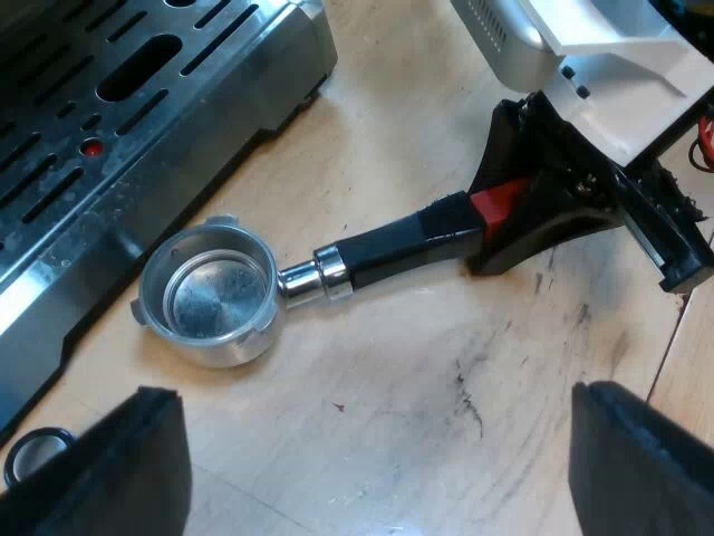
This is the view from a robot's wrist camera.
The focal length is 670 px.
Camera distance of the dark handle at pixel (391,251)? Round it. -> 30 centimetres.
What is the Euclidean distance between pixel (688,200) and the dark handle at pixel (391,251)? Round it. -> 12 centimetres.
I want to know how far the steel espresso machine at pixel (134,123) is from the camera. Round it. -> 33 centimetres.
